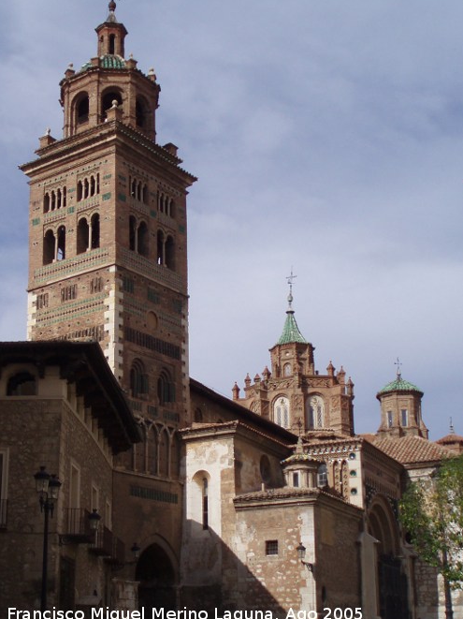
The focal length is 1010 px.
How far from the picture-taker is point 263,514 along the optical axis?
135ft

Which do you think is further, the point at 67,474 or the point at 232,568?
the point at 232,568

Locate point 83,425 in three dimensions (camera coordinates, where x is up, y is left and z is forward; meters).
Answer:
(-2.94, 3.75, 25.72)

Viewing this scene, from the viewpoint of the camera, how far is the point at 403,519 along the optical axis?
48.3 m

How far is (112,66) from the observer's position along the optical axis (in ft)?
156

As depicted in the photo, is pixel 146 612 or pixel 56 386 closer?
pixel 56 386

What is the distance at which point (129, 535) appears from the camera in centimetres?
3953

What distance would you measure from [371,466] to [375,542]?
4408 mm

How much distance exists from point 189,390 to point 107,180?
398 inches

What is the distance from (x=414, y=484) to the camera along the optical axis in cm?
5443

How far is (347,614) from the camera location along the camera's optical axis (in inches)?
1657

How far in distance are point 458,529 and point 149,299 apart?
68.9ft

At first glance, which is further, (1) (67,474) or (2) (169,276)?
(2) (169,276)

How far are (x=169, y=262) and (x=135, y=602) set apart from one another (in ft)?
56.2

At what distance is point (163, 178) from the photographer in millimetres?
47314

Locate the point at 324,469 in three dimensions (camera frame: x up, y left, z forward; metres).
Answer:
(-7.73, -4.48, 48.97)

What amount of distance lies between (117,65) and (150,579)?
77.2 feet

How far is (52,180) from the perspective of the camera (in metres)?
46.3

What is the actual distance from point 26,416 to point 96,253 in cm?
2124

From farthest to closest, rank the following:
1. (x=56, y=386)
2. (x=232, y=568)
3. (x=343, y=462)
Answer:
(x=343, y=462)
(x=232, y=568)
(x=56, y=386)

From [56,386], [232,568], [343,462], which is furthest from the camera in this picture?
[343,462]

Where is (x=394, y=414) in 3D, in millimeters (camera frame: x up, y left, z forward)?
(-8119, -12613, 78494)

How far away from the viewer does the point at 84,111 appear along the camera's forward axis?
4766 centimetres
